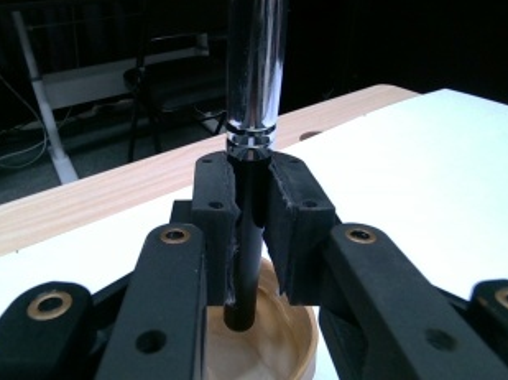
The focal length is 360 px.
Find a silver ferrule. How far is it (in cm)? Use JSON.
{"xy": [245, 127], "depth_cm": 9.3}
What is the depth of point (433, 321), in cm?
5.3
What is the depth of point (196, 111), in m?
1.142
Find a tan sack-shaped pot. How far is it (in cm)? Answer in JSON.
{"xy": [278, 342], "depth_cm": 16.3}
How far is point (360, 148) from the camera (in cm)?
38.9
